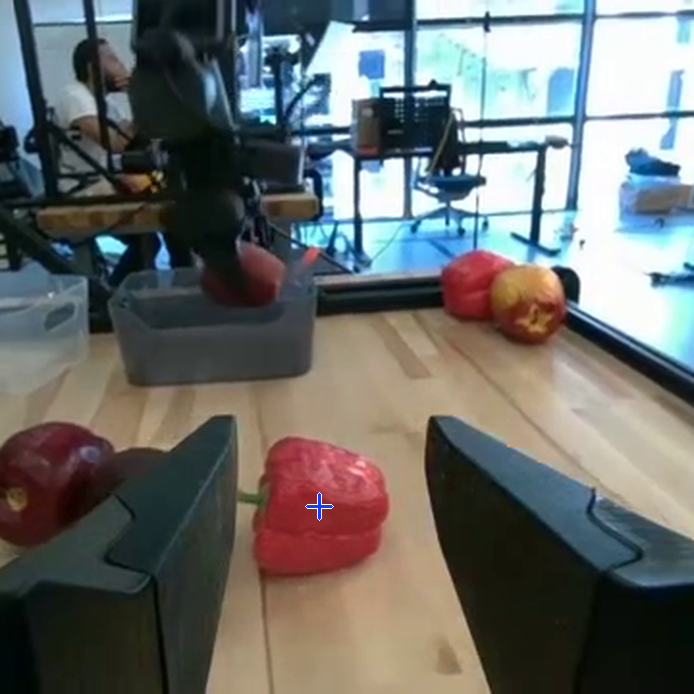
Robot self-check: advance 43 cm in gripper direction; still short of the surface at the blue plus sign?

No

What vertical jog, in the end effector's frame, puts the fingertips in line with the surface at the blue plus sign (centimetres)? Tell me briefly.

13.8 cm down in the tool frame.

